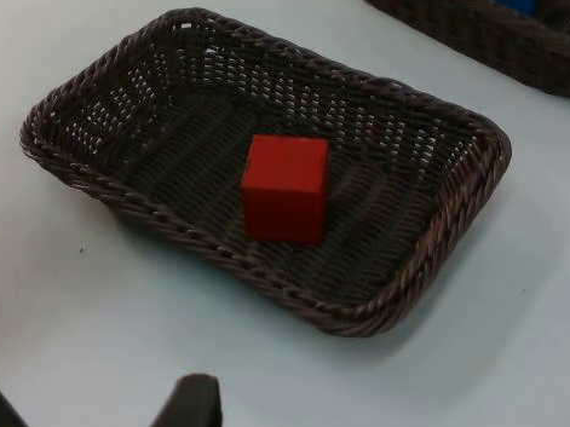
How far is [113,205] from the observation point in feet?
1.497

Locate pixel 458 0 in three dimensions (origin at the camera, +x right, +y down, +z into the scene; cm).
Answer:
(13.3, -16.5, 58.2)

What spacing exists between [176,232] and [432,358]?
17.0 centimetres

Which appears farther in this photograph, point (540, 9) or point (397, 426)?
point (540, 9)

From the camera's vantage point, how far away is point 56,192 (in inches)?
21.08

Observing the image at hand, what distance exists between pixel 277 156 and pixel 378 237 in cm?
8.7

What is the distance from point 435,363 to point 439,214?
9.8cm

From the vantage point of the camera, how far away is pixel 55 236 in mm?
507

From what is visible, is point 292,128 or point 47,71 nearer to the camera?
point 292,128

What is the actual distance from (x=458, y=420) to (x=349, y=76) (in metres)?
0.244

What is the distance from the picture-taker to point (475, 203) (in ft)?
1.431

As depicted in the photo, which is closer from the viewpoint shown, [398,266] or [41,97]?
[398,266]

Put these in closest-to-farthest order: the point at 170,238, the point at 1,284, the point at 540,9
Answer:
1. the point at 170,238
2. the point at 1,284
3. the point at 540,9

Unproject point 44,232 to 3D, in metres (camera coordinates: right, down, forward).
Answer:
(-0.168, 0.014, 0.510)

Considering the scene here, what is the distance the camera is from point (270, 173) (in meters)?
0.461

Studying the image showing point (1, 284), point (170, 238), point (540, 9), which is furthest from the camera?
point (540, 9)

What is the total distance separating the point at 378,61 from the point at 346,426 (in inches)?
13.33

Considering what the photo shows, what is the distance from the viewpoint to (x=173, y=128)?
22.23 inches

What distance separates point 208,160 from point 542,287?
0.799ft

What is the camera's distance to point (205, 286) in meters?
0.477

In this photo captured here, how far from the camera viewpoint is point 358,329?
390mm

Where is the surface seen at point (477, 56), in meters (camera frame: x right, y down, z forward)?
(0.160, -0.131, 0.628)

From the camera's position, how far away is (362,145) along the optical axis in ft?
1.755
